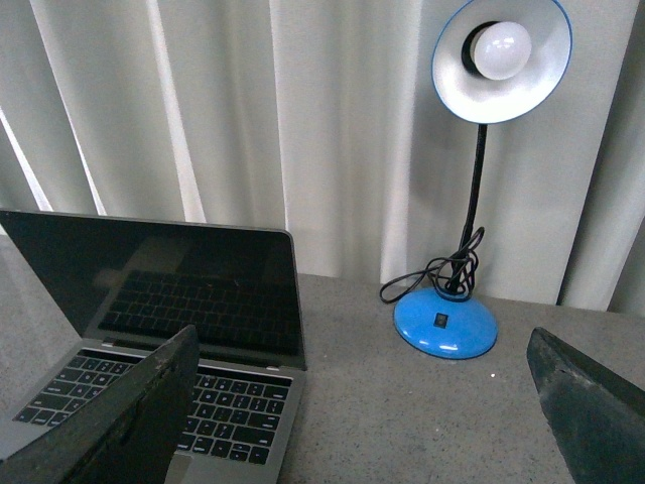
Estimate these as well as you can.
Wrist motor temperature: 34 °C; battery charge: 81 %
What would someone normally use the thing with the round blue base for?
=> Lighting up a desk
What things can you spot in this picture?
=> There is an open laptop, a blue and white desk lamp with its cord wrapped around it, a pale curtain, a grey surface and two dark gripper fingers.
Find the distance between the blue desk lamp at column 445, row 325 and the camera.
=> 52.1 centimeters
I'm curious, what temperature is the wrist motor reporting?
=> 34 °C
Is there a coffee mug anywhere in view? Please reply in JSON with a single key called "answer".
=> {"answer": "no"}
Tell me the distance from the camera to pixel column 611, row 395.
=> 7.4 centimeters
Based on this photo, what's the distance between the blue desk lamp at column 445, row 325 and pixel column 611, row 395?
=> 46.5 centimeters
